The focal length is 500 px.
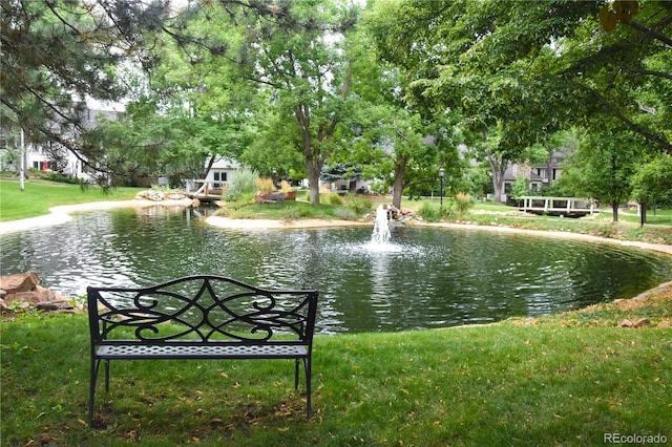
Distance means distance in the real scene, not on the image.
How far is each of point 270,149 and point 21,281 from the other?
2136 centimetres

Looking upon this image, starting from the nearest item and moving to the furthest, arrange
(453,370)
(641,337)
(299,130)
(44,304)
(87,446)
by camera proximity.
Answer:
(87,446) → (453,370) → (641,337) → (44,304) → (299,130)

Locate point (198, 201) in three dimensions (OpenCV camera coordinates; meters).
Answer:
(-10.36, -1.63, 37.47)

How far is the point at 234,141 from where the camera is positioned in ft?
121

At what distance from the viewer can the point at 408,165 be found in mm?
28250

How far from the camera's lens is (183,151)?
5.64 meters

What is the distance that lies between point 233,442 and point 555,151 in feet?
167

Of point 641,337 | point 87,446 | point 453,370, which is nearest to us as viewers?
point 87,446

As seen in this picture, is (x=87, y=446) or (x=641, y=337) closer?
(x=87, y=446)

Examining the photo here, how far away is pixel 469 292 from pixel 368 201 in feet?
59.6

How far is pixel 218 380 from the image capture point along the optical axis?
13.3 ft

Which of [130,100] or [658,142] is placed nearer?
[130,100]

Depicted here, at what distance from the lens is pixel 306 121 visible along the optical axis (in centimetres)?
2747

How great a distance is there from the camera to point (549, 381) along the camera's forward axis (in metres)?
4.00

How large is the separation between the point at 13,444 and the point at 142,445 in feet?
2.58

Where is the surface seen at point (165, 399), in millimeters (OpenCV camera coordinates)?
(-1271, 1310, 3689)

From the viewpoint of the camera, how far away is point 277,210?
25.6m

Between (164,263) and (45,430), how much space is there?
982 cm

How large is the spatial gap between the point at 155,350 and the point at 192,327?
328mm

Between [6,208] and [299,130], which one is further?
[299,130]

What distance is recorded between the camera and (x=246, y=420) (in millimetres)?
3400

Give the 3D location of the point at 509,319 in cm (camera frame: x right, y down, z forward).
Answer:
(278, 154, 794)

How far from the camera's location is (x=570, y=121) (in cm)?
774
